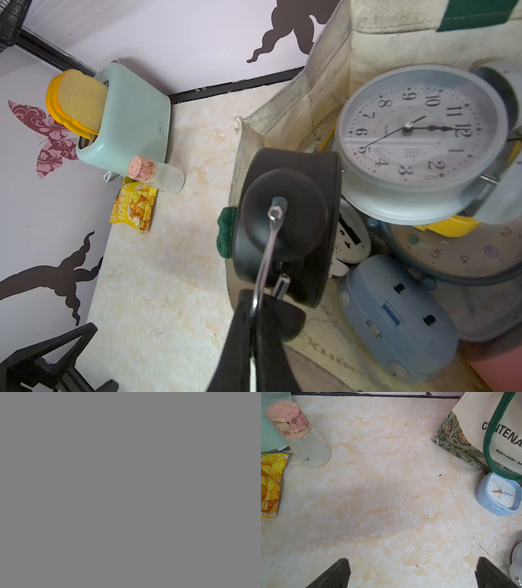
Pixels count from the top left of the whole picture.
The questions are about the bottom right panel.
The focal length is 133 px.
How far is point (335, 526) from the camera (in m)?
0.26
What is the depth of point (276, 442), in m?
0.27
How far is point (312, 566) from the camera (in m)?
0.23
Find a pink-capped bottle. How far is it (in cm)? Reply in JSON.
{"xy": [301, 433], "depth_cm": 23.3}
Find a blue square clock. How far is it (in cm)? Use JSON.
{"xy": [499, 493], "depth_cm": 32.0}
